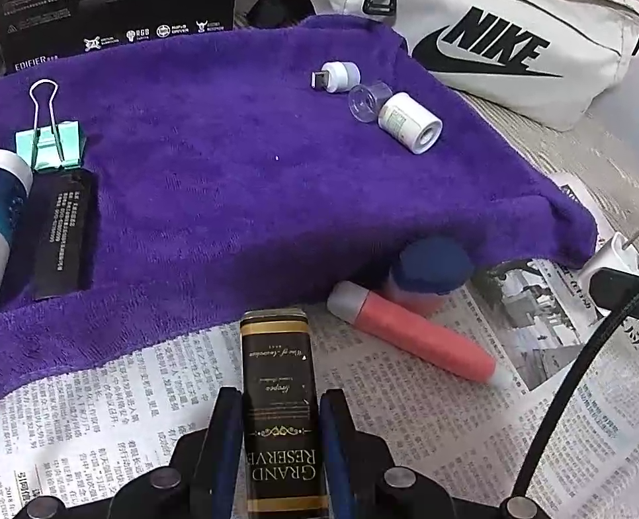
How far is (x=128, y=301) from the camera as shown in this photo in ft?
0.399

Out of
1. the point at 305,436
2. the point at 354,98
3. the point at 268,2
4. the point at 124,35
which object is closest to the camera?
the point at 305,436

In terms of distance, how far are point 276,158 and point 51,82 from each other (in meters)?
0.159

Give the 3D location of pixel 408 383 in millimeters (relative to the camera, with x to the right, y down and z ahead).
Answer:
(38, 51, 160)

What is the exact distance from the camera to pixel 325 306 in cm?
17.6

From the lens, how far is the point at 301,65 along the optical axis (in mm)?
287

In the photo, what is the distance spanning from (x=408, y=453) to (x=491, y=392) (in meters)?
0.052

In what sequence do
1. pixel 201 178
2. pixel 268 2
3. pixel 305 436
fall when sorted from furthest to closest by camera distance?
pixel 268 2 → pixel 201 178 → pixel 305 436

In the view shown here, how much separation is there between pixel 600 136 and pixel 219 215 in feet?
1.572

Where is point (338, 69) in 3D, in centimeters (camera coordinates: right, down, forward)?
(1.6, -13.6, 26.9)

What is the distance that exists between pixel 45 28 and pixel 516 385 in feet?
1.331

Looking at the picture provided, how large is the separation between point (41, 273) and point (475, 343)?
0.197m

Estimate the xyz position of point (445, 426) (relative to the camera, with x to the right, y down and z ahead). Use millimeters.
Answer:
(53, 67, 151)

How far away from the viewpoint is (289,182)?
8.38 inches

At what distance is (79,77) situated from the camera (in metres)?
0.220

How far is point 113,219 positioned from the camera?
176mm

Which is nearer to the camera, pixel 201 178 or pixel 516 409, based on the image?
pixel 516 409

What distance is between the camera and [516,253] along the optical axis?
0.694ft

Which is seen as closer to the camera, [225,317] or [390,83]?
[225,317]

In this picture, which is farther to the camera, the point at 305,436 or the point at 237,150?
the point at 237,150

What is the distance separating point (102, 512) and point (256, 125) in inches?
8.81

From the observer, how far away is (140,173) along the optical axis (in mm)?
198

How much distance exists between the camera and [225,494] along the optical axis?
7.5 centimetres
